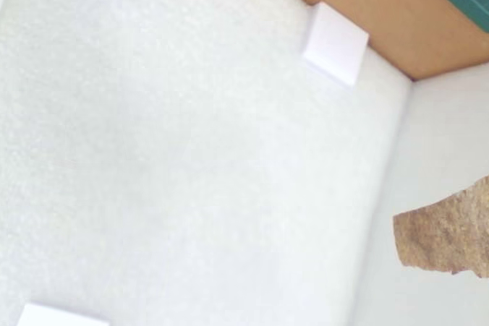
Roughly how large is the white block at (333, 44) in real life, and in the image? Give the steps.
Physical span ≈ 6.5 cm
Endpoints: (320, 69), (348, 19)
Apparent span = √((348 - 320)² + (69 - 19)²) = 57 px
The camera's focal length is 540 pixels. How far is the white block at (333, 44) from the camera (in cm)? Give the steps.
Distance = focal length × physical span / apparent span = 540 × 6.5 / 57 = 61.6 cm
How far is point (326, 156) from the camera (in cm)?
59.8
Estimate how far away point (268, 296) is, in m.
0.562
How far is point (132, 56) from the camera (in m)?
0.491
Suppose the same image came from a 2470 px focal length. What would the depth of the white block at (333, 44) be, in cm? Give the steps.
Distance = focal length × physical span / apparent span = 2470 × 6.5 / 57 = 281.7 cm
